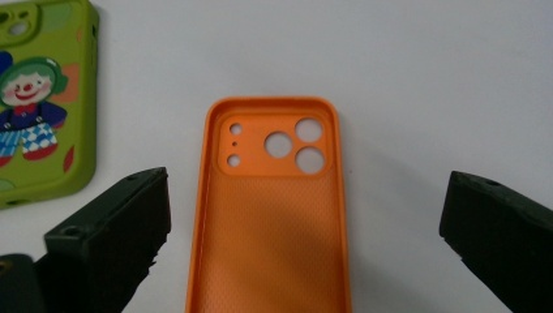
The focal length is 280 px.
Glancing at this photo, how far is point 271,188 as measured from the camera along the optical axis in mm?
156

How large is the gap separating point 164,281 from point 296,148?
0.322 feet

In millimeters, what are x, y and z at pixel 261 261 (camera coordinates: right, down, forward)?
(-7, 53, 142)

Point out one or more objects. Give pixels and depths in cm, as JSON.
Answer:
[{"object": "orange phone case", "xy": [271, 215], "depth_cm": 15.0}]

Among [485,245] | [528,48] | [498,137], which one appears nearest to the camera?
[485,245]

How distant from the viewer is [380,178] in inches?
6.18

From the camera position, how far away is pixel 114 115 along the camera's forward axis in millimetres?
179

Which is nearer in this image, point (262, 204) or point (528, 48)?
point (262, 204)

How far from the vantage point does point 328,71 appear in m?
0.186

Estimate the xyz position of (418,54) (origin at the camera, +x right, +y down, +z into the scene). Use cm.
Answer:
(9.5, -6.9, 18.9)

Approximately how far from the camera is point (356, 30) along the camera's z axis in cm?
19.9

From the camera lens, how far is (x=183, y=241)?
148 millimetres

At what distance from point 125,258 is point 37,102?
0.163 meters

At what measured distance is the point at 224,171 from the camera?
0.529ft

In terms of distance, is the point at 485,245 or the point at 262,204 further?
the point at 262,204

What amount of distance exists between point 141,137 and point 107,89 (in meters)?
0.047

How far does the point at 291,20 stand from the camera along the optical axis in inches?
8.06

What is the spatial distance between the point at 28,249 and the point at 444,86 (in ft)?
0.841
